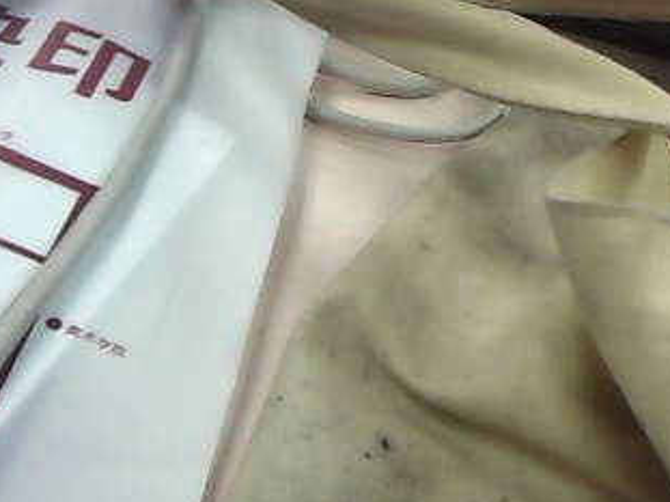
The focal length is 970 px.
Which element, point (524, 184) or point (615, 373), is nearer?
point (615, 373)

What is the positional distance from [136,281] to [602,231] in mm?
124

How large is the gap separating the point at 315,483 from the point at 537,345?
83 millimetres

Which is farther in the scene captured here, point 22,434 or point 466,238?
point 466,238

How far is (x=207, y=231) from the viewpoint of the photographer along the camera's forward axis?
0.293m

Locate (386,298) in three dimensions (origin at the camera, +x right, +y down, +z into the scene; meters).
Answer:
(0.016, 0.015, 0.311)

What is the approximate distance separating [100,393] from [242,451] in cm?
4.2

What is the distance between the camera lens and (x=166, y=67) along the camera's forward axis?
334 mm

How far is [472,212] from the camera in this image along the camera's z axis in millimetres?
349

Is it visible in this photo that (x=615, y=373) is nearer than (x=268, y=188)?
Yes

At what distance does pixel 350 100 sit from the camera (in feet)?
1.365

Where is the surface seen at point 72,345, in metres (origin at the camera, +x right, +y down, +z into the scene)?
(-0.065, 0.023, 0.244)

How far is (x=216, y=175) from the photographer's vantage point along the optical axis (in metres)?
0.312

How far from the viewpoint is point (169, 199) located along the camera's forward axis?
0.294 meters

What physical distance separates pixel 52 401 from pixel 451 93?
265mm

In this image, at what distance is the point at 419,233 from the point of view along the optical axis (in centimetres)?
33.6

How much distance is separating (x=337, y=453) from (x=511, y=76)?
0.375 ft

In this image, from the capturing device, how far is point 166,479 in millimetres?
230

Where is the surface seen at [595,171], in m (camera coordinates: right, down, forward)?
(0.066, -0.020, 0.247)

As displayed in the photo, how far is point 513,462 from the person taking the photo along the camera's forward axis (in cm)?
27.2

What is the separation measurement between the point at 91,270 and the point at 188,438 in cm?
5.5

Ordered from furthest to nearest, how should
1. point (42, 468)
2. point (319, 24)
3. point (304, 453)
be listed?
point (319, 24) → point (304, 453) → point (42, 468)

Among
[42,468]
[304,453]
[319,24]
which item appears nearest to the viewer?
[42,468]
